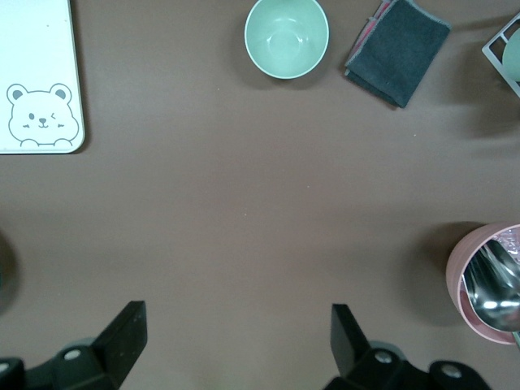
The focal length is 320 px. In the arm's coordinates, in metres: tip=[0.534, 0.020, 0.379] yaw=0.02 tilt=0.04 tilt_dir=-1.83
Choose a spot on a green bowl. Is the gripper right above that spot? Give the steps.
Green bowl: at (286, 34)
Spot straight below the gripper: (255, 197)
Gap right in the picture ≈ 0.051 m
Gap up in the picture ≈ 0.254 m
Picture right, in the arm's axes = (cos(yaw), sin(yaw)) = (cos(0.02), sin(0.02)) = (1.000, 0.020)
Picture up, in the arm's axes = (-sin(yaw), cos(yaw)) = (-0.020, 1.000)
Move = gap right × picture right + gap up × picture up = 0.051 × (1.000, 0.020) + 0.254 × (-0.020, 1.000) = (0.046, 0.255) m
New position = tip + move = (0.534, 0.020) + (0.046, 0.255) = (0.580, 0.275) m
Distance to move = √(0.046² + 0.255²) = 0.259 m
Lined up (within 0.02 m)? 0.259 ≥ 0.02, so no
